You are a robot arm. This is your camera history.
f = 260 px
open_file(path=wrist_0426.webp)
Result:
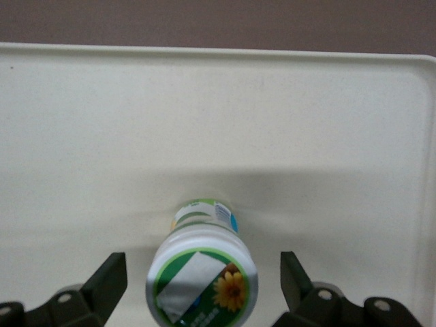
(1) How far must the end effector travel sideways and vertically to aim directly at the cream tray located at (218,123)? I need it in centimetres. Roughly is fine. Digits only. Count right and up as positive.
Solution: [+1, +8]
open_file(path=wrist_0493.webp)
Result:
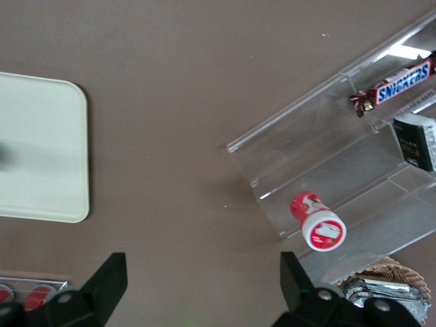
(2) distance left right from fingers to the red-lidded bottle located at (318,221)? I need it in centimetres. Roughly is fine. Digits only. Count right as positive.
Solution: +13
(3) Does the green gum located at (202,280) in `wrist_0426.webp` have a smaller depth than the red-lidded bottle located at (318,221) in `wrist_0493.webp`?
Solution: Yes.
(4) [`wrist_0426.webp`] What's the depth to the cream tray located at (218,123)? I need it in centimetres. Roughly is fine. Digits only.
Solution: 20
